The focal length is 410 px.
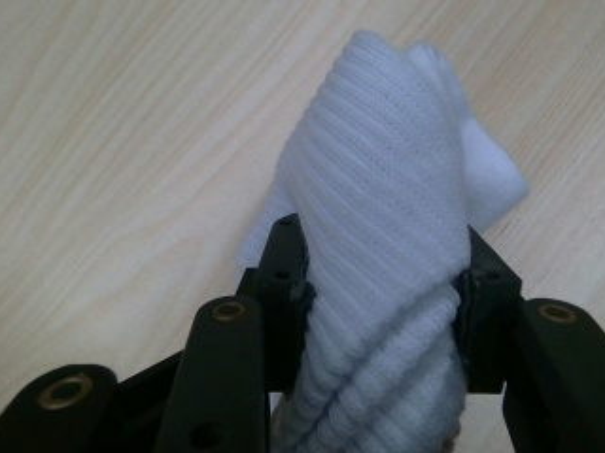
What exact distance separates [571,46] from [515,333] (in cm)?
14.8

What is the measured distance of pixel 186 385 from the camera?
0.057m

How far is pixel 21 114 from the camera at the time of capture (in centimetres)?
19.9

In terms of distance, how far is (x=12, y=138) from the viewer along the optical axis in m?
0.197

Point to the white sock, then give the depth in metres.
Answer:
[386, 216], 0.082 metres

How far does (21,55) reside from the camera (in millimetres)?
205

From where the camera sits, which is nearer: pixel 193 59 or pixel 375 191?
pixel 375 191

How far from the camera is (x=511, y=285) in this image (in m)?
0.074

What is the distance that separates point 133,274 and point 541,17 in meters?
0.201

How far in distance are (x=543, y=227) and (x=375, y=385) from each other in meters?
0.111

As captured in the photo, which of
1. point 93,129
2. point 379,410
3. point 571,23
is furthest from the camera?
point 93,129

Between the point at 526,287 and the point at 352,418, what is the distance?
101 mm

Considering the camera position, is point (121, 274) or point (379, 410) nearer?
point (379, 410)

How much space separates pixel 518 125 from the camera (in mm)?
158

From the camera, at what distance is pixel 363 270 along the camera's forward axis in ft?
0.264

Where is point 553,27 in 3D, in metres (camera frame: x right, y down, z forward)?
(0.105, -0.084, 0.163)

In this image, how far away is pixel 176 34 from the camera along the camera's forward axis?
0.193 m

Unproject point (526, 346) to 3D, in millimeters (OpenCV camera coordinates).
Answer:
(38, 20, 66)
